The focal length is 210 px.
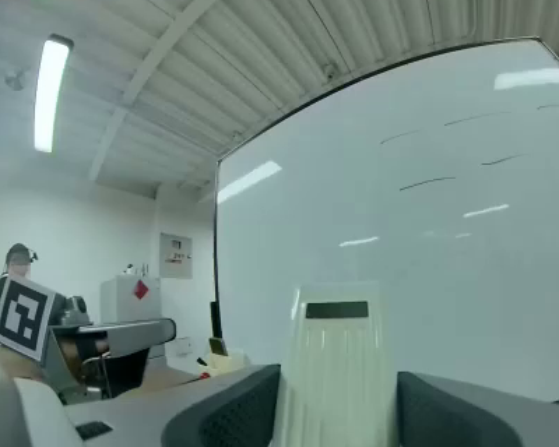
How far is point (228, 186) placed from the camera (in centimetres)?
81.0

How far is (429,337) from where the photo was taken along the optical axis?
278 mm

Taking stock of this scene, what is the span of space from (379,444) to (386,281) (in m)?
0.364

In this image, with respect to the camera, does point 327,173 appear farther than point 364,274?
Yes

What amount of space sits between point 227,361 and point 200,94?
205.0 centimetres

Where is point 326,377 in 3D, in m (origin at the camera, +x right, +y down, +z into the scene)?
(0.015, 0.061, 0.069)

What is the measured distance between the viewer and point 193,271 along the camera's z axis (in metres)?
2.927

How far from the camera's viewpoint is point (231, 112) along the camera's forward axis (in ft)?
6.630

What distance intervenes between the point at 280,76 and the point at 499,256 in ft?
6.378

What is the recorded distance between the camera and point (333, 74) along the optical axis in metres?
1.619

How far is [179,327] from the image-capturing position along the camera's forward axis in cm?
252.4

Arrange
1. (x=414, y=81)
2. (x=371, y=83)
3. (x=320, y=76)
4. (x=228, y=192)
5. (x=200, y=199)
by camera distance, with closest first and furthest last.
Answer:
(x=414, y=81) → (x=371, y=83) → (x=228, y=192) → (x=320, y=76) → (x=200, y=199)

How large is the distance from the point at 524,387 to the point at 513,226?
0.305 meters

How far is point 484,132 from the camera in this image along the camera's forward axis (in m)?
0.298

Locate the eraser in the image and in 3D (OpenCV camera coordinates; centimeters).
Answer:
(337, 375), at (2.0, 6.0, 6.8)

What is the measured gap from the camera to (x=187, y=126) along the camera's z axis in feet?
7.003

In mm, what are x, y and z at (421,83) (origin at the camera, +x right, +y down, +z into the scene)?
(322, -377, 421)

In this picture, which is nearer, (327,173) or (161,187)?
(327,173)
